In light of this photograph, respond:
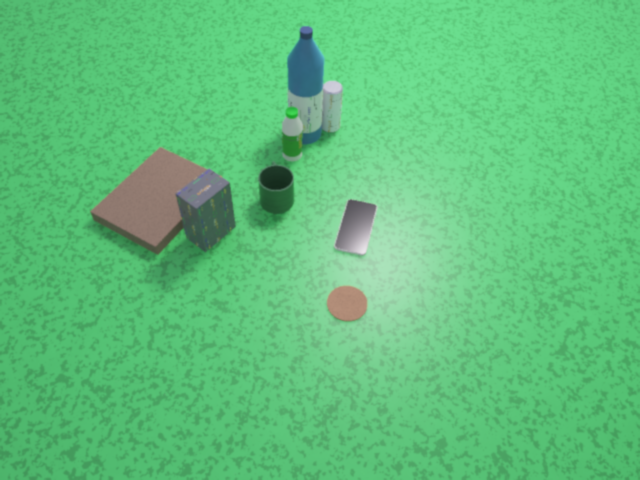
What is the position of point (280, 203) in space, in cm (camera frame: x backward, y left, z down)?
(-137.8, 9.2, -8.5)

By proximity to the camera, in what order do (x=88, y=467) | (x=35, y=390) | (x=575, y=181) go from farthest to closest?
(x=575, y=181) → (x=35, y=390) → (x=88, y=467)

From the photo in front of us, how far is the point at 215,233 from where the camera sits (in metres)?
1.322

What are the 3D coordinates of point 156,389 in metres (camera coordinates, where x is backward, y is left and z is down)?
(-1.136, 0.314, 0.287)

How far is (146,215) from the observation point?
1.350 metres

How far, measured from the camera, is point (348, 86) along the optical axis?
1.700 m

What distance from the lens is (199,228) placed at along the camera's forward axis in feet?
4.152

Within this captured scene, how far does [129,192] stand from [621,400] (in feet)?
3.750

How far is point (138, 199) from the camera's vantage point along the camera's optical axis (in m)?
1.377

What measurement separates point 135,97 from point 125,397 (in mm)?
878

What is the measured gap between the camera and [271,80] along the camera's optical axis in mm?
1705

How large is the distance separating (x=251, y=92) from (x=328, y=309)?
2.405 ft

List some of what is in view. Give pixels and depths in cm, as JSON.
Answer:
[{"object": "coaster", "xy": [347, 303], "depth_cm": 126.0}, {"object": "bottle", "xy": [292, 135], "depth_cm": 144.2}]

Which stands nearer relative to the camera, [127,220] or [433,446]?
[433,446]

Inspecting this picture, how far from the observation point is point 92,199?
4.646 feet

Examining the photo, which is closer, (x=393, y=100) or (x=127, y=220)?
(x=127, y=220)

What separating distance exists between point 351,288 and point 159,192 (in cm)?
50.8

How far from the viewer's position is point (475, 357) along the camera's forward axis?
3.930ft
